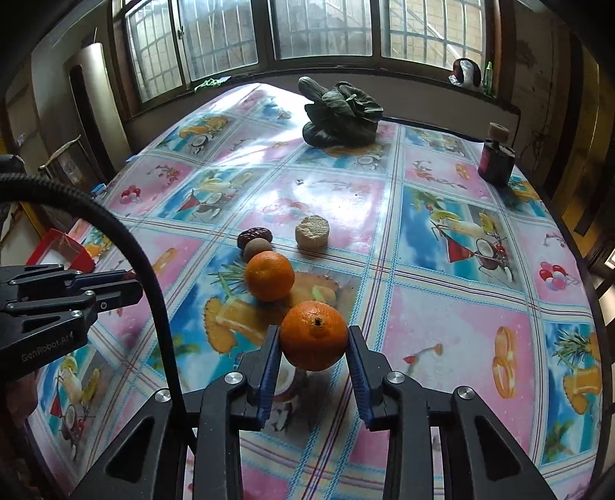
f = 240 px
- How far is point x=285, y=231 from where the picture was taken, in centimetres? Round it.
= 21
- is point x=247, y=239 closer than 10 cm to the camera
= no
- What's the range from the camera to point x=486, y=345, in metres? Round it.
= 0.13
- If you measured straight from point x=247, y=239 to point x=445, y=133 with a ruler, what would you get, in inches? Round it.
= 20
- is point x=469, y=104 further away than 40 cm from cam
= yes
